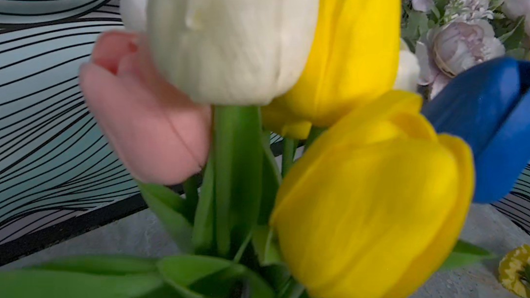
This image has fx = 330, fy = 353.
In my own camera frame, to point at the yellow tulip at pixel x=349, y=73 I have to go up.
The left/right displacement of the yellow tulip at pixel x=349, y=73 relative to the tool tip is 1.4 centimetres right.
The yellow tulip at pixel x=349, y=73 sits 6.9 centimetres from the camera.
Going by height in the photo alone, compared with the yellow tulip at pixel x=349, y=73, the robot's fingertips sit lower.
